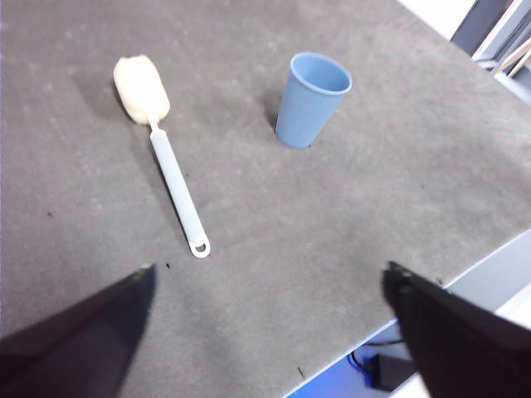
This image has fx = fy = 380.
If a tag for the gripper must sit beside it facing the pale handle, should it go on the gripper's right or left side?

Left.

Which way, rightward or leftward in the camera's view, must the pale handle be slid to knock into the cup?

Rightward.

